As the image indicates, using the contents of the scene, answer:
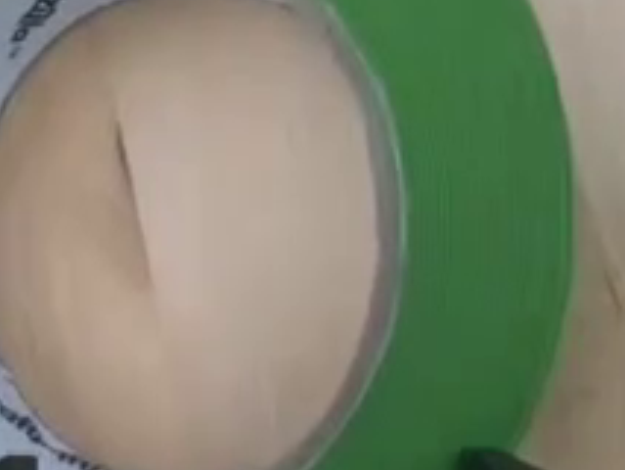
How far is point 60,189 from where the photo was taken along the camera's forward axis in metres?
0.150

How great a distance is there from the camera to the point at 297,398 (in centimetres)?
13.9

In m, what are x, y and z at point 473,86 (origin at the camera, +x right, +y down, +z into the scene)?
(0.017, -0.016, 0.111)

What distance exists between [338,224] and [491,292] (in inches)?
1.29

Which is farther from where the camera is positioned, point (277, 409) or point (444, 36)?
point (277, 409)

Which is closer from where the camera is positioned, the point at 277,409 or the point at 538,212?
the point at 538,212

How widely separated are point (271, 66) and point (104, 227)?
0.036m

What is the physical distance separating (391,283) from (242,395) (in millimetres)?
39

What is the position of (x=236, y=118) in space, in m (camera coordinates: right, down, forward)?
(-0.012, -0.017, 0.142)

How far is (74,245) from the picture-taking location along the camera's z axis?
149 mm

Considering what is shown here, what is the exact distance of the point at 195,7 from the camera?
0.144 meters

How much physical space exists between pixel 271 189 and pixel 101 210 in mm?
28

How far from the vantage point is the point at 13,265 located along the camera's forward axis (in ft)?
0.498

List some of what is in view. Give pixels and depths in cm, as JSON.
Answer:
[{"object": "green tape roll", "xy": [174, 236], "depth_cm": 14.4}]

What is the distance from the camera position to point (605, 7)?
0.129m

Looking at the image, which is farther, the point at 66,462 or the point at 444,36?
the point at 66,462

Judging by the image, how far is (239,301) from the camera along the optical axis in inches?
5.56

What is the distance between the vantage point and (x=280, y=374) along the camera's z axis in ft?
0.457
